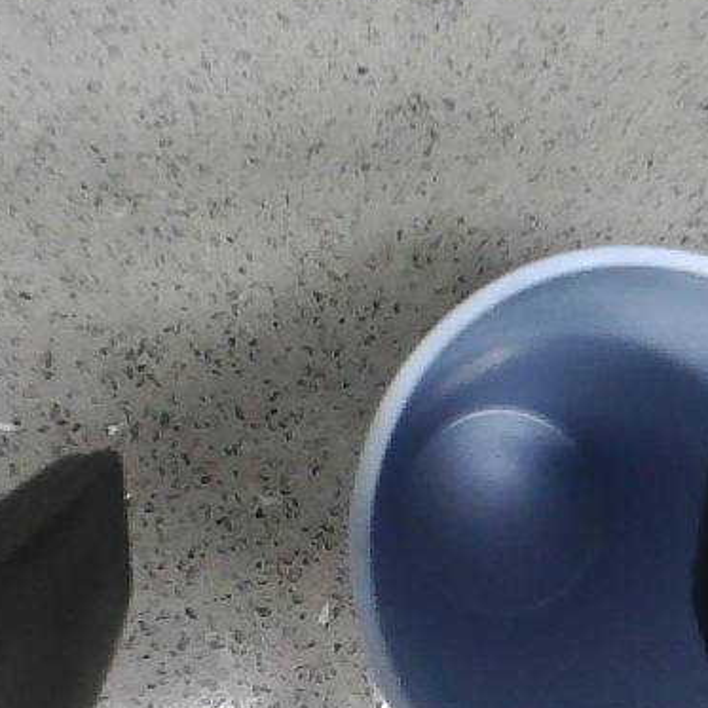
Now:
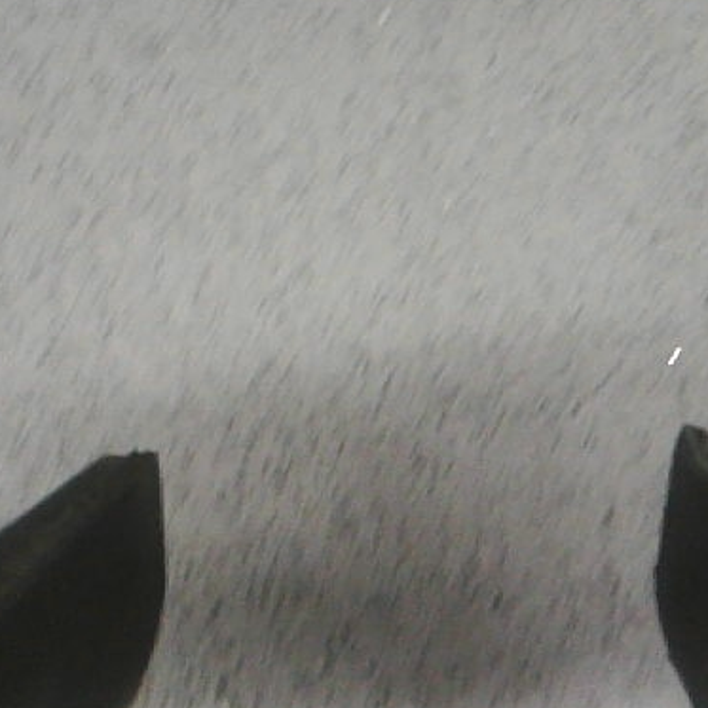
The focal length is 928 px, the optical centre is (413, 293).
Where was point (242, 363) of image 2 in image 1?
out of view
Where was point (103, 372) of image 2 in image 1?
out of view
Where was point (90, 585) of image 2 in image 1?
on the gripper
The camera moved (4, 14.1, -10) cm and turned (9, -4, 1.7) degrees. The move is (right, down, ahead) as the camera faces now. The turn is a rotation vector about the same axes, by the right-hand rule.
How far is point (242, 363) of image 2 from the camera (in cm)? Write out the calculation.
Match in image 1: out of view, so can't triangulate
Depth by eye: about 28.2 cm
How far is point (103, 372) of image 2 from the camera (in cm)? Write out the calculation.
Match in image 1: out of view, so can't triangulate
Depth by eye: about 28.0 cm
